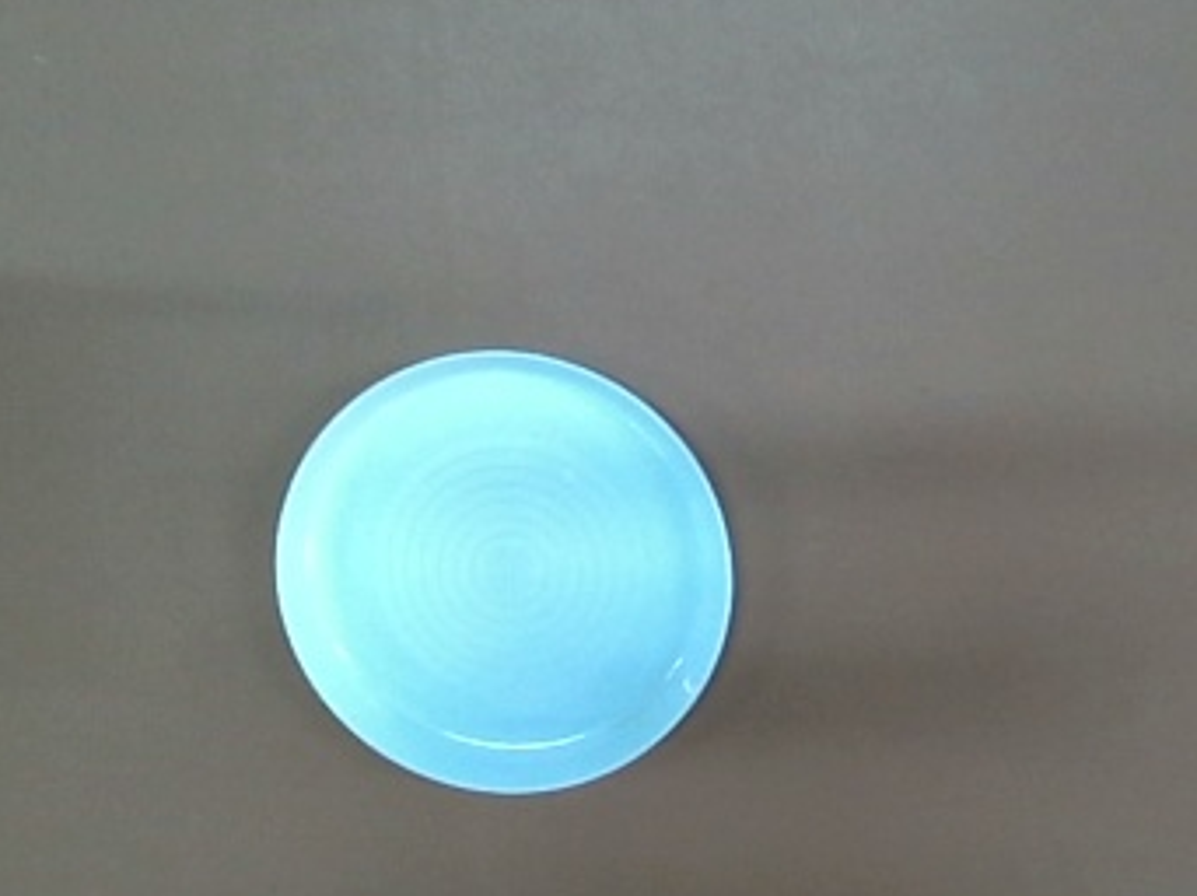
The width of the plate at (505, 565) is 186 millimeters.
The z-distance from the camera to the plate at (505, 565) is 561 millimeters.
